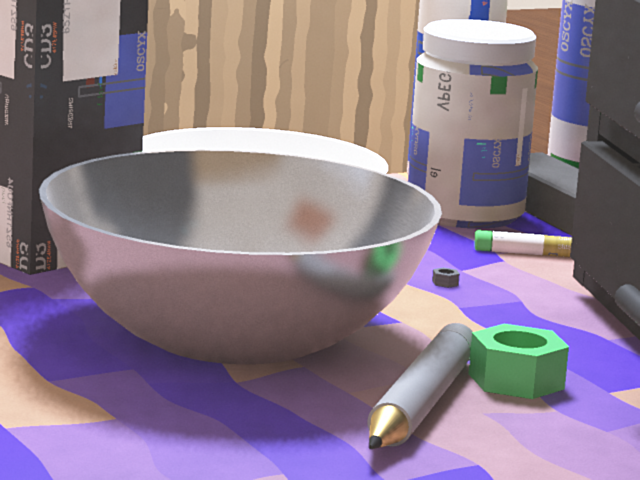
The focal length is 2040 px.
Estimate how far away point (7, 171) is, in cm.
103.1
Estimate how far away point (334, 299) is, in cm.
88.1
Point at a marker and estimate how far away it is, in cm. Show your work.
Pixel: (419, 387)
Edges: (402, 374), (435, 402)
Apparent size = √((435 - 402)² + (402 - 374)²) = 43 px
Physical size ≈ 1.8 cm
Distance = focal length × physical size / apparent size = 2040 × 1.8 / 43 = 85.4 cm
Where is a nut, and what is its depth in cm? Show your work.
Pixel: (445, 277)
Edges: (432, 275), (458, 279)
Apparent size = √((458 - 432)² + (279 - 275)²) = 26 px
Physical size ≈ 1.4 cm
Distance = focal length × physical size / apparent size = 2040 × 1.4 / 26 = 109.8 cm
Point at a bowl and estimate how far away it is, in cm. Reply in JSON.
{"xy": [239, 217], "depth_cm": 102.6}
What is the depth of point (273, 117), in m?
1.620
